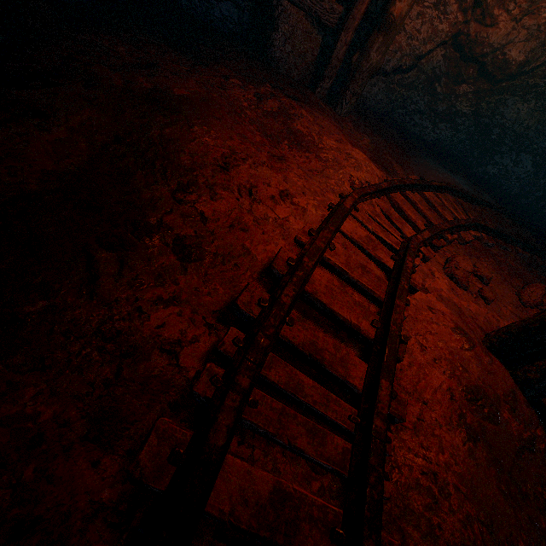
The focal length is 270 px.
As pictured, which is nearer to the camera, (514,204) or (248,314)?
(248,314)

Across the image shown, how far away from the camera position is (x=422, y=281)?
2.60 metres

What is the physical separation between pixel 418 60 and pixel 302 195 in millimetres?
4248

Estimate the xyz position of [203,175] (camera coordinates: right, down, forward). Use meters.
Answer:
(-0.51, -0.72, 2.01)

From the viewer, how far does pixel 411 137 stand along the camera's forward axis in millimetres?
5398

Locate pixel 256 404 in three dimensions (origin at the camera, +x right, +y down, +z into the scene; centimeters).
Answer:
(-8, 60, 124)

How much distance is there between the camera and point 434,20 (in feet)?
13.7

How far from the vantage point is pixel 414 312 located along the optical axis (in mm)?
2277

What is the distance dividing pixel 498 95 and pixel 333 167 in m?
4.36

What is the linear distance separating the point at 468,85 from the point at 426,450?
5836 mm

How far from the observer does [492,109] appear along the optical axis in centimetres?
512

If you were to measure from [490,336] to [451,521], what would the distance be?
1492 millimetres

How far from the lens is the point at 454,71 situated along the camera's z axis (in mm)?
4641

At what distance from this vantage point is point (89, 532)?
0.90m

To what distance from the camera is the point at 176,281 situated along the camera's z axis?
5.38ft

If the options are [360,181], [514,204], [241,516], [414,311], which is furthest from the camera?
[514,204]

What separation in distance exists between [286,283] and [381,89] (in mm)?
5015

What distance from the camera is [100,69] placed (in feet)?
7.59

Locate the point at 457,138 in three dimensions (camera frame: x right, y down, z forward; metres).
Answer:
(3.78, -2.75, 5.59)

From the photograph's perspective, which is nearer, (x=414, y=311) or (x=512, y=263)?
(x=414, y=311)

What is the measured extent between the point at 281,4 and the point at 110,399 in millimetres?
4943

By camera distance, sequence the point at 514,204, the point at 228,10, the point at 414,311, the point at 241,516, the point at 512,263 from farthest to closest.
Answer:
the point at 514,204 > the point at 228,10 > the point at 512,263 > the point at 414,311 > the point at 241,516

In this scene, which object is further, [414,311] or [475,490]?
[414,311]
